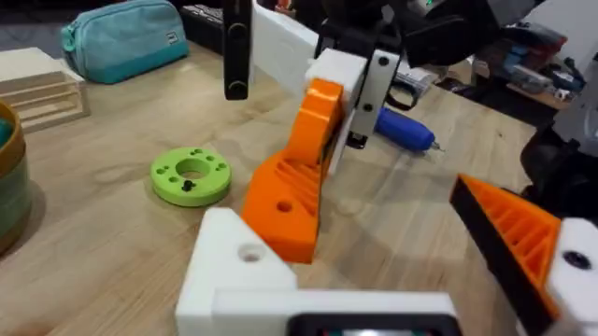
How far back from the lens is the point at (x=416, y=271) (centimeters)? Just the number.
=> 37.5
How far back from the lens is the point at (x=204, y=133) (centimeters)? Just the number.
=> 48.4
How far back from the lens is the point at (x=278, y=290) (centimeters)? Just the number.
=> 9.1
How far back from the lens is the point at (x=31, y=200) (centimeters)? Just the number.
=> 30.4
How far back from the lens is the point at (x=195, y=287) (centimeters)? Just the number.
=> 9.4
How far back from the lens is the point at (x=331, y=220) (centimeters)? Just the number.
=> 40.6
